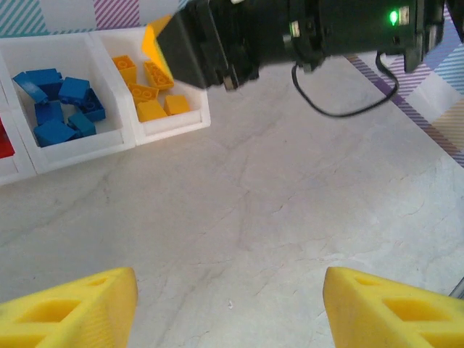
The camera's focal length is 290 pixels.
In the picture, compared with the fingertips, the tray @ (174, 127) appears higher.
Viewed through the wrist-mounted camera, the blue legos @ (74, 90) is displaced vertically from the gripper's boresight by 6 mm up.
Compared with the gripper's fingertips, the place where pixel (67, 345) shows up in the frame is lower.
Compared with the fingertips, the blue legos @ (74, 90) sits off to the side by 214 mm left.
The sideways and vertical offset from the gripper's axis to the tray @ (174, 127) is 77 mm left and 47 mm down.
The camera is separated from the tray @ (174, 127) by 413 mm.
